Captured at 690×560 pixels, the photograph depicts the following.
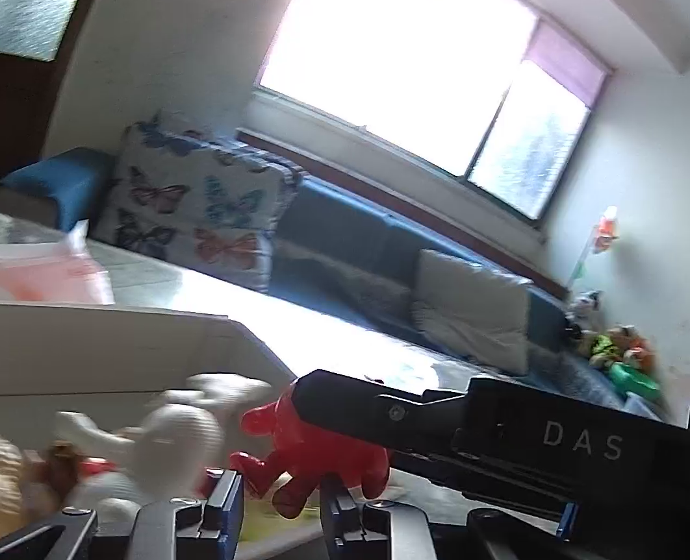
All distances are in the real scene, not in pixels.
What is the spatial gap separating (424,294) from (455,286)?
14.6 cm

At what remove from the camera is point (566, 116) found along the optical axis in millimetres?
3050

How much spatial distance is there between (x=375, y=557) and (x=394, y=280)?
208.3 cm

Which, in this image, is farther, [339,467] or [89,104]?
[89,104]

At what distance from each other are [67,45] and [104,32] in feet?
0.57

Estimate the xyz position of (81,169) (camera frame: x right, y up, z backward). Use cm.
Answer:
(-82.3, 38.9, -136.4)

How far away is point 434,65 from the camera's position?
2774 millimetres

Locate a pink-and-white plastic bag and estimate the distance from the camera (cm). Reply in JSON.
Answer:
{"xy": [33, 273], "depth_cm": 31.6}

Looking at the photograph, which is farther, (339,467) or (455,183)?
(455,183)

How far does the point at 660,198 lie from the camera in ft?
7.58

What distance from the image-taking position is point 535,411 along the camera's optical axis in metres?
0.10

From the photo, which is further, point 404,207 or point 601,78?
point 601,78

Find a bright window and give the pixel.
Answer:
[410,46]

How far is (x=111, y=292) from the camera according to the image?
0.47 m

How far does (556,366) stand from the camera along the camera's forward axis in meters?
2.41

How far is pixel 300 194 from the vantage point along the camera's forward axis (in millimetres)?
1965

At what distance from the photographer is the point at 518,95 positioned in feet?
9.65

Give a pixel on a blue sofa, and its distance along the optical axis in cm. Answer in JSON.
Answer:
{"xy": [345, 228], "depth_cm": 205.2}

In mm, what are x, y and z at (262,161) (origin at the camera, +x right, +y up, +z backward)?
(-293, 444, -1731)

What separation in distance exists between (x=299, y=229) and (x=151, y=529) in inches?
75.92

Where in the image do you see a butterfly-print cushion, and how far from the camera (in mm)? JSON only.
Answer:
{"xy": [202, 202], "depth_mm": 1619}
